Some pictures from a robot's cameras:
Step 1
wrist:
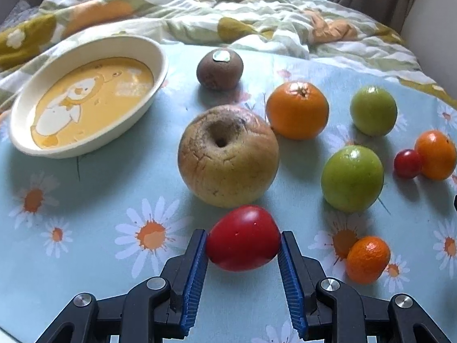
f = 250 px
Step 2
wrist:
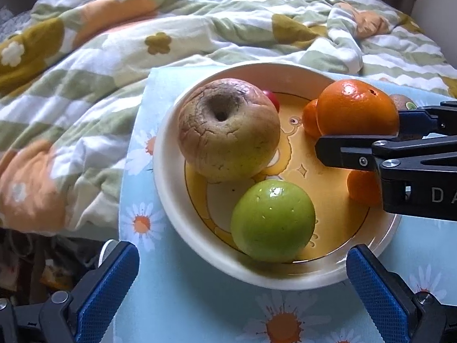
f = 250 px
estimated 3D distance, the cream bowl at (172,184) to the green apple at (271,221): 76mm.
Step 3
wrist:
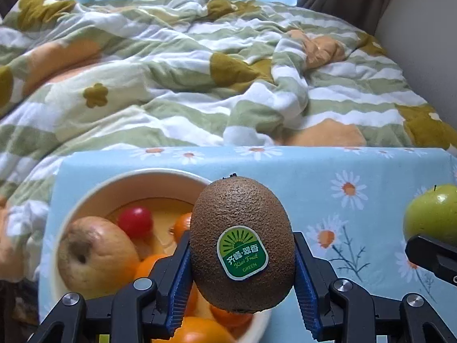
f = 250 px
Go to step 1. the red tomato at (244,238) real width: 34mm.
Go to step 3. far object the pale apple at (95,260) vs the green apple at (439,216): The pale apple.
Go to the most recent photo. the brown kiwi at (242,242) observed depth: 96mm.
